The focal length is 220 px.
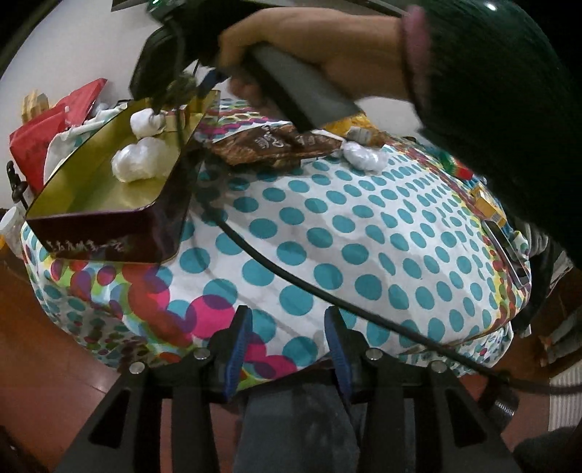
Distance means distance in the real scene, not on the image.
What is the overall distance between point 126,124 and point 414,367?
1.393ft

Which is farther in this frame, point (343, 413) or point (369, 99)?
point (369, 99)

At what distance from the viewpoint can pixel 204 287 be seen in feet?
0.479

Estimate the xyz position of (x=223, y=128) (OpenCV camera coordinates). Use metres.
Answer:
(-0.103, -0.199, 0.312)

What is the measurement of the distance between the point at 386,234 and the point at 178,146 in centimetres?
28.3

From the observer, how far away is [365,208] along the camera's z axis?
23.6 cm

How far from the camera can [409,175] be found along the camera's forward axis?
32.5 centimetres

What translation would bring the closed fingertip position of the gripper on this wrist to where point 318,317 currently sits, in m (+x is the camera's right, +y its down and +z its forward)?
(0.022, 0.011, 0.017)

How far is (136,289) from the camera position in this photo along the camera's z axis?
0.132 metres

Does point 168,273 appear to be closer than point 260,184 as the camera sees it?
Yes

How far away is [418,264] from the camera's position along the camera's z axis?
197 mm

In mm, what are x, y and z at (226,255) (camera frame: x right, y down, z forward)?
(-46, 3, 166)

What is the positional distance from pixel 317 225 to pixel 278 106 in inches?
4.54

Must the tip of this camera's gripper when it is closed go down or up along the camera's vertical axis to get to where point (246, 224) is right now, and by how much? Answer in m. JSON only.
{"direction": "up", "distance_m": 0.058}

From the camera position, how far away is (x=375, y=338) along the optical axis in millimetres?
144

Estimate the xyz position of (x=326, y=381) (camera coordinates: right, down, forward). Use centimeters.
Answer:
(4.6, 15.3, 22.9)

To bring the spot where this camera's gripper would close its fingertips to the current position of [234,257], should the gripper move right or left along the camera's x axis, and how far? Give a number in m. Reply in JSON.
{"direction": "left", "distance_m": 0.040}

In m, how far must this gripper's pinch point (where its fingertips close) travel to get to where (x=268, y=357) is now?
0.038

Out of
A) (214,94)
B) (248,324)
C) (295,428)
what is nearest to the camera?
(248,324)

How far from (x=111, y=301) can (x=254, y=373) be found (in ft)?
0.392

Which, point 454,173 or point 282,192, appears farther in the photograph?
point 454,173

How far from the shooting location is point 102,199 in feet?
0.579

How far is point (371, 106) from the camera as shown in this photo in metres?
0.439

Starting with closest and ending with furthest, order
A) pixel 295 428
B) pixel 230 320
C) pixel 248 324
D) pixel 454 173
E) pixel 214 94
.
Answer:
pixel 248 324 < pixel 230 320 < pixel 295 428 < pixel 214 94 < pixel 454 173

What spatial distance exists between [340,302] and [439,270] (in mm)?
131

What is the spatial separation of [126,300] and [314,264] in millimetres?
147

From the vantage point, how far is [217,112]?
0.300 m
